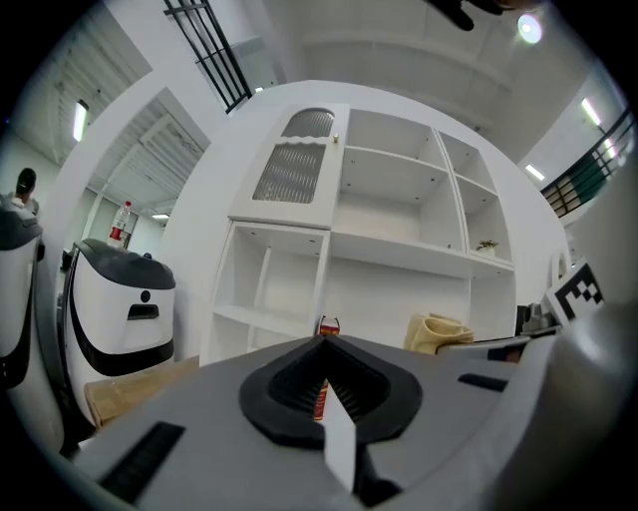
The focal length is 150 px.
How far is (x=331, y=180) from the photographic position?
1.263 feet

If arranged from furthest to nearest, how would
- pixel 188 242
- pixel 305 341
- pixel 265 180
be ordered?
pixel 188 242
pixel 265 180
pixel 305 341

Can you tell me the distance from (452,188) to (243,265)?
0.740 m

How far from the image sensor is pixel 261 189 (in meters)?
0.399

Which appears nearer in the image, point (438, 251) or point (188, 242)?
point (438, 251)

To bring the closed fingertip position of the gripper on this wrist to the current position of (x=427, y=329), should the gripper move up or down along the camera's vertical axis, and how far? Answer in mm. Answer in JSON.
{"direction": "down", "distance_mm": 33}

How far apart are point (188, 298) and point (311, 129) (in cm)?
105.0

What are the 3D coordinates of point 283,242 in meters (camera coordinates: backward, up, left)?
(-0.452, 0.049, 0.118)

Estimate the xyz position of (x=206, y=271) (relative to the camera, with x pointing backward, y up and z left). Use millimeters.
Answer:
(-718, -78, 642)

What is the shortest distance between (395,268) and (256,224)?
0.546m

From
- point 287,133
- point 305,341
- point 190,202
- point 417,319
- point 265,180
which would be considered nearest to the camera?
point 305,341

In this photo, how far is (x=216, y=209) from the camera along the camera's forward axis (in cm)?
82.6

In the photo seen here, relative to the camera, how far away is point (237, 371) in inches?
2.20

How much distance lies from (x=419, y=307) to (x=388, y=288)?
16.0 centimetres

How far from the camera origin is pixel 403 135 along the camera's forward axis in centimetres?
55.8

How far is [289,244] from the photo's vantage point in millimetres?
457

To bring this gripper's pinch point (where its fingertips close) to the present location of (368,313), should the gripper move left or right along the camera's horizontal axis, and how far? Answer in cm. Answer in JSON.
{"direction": "right", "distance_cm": 17.5}

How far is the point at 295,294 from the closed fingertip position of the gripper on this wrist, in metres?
0.541

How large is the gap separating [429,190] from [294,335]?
70.4 centimetres

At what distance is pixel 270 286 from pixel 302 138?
0.605m

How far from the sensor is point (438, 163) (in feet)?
1.514

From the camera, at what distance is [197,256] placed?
75.5 centimetres

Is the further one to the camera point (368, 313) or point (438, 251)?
point (368, 313)

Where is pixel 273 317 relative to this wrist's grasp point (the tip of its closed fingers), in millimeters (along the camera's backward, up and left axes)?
(-263, -105, 136)

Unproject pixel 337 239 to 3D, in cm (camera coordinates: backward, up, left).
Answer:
(-40.6, 5.2, -4.2)

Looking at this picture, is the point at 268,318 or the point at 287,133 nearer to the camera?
the point at 268,318

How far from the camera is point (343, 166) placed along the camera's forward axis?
514 mm
